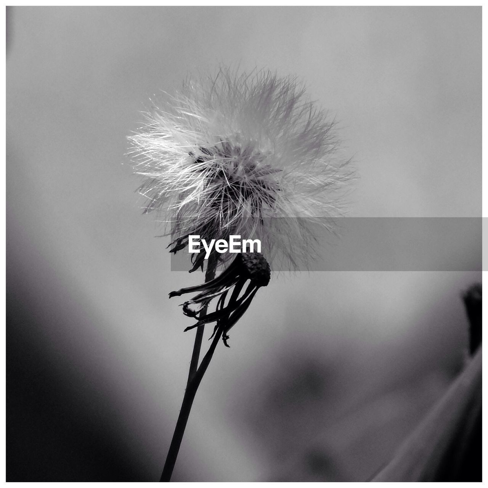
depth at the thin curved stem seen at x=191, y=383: 7.3 cm
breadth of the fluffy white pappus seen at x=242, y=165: 2.3 cm
